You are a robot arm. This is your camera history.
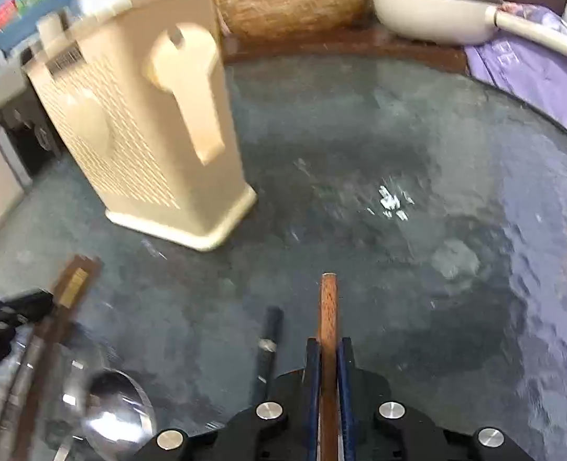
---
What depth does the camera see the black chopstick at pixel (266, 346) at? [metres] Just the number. 0.156
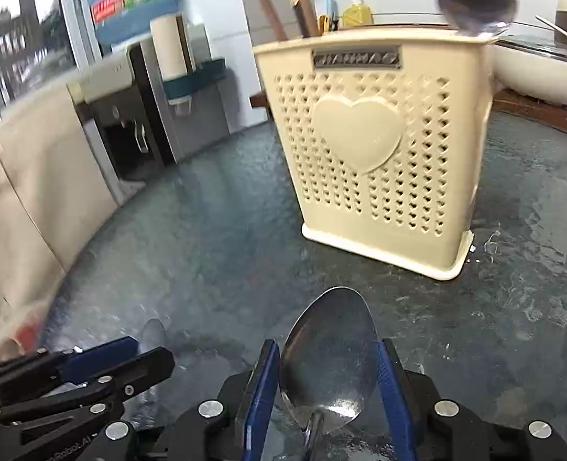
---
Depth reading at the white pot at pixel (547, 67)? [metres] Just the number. 0.412
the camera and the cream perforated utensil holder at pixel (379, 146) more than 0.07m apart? Yes
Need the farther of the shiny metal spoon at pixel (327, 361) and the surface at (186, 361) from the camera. surface at (186, 361)
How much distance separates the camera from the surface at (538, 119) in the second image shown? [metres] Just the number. 0.467
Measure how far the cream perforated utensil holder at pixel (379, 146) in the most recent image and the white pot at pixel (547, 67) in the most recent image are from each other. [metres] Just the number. 0.580
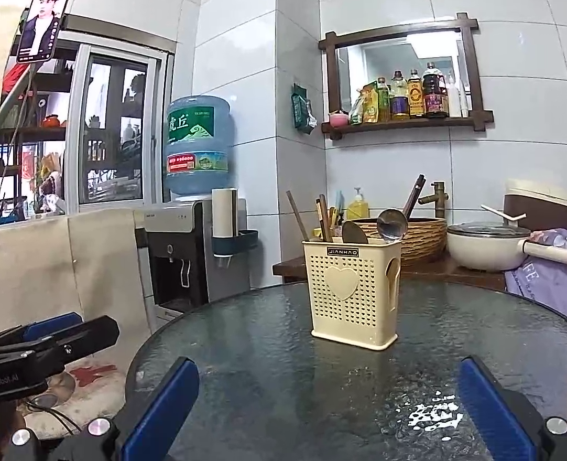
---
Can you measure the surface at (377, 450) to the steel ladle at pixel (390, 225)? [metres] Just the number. 0.301
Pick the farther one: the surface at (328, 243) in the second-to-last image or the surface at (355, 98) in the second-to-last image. surface at (328, 243) in the second-to-last image
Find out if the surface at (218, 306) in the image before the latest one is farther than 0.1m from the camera Yes
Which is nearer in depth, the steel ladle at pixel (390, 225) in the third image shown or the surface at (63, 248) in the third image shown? steel ladle at pixel (390, 225) in the third image shown
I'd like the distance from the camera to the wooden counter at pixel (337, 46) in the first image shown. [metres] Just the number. 0.554
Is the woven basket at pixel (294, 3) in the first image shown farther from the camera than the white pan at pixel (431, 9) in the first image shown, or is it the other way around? woven basket
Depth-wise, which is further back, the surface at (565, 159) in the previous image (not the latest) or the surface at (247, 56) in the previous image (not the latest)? surface at (247, 56) in the previous image (not the latest)
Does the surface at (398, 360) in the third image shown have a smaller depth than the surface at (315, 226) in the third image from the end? No
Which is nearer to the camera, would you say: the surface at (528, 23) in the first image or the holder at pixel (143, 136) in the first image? holder at pixel (143, 136) in the first image
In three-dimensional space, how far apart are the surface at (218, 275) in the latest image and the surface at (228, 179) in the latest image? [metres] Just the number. 0.396
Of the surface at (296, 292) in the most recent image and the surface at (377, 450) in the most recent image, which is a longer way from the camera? surface at (296, 292) in the most recent image
